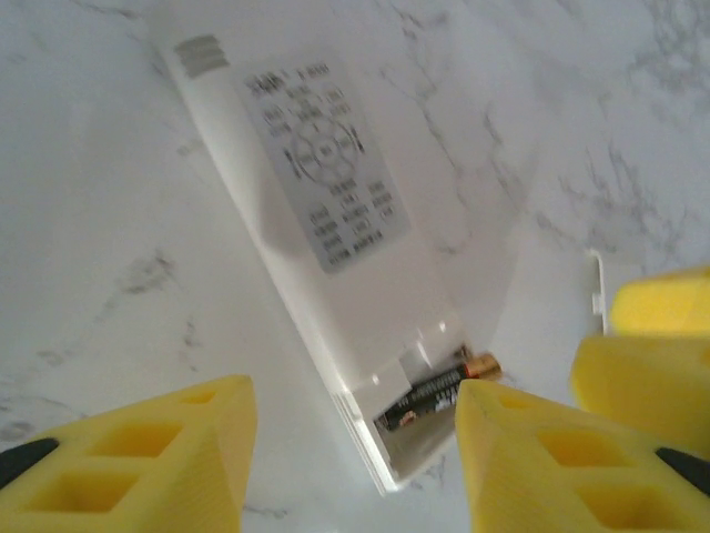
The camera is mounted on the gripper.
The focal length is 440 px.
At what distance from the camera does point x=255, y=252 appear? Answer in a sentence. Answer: The distance between the lens and point x=255, y=252 is 13.0cm.
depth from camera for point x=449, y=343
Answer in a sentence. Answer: The estimated depth of point x=449, y=343 from the camera is 14.6cm.
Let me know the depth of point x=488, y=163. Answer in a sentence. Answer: By my estimate, point x=488, y=163 is 18.9cm from the camera.
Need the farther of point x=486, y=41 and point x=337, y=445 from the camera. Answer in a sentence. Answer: Of point x=486, y=41 and point x=337, y=445, the camera is farther from point x=486, y=41.
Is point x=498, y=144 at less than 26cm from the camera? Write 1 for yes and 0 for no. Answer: 1
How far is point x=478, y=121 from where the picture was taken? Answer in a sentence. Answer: The distance between the lens and point x=478, y=121 is 18.8cm.
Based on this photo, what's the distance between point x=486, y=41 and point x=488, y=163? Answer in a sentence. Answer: The distance of point x=486, y=41 from point x=488, y=163 is about 5.9cm.
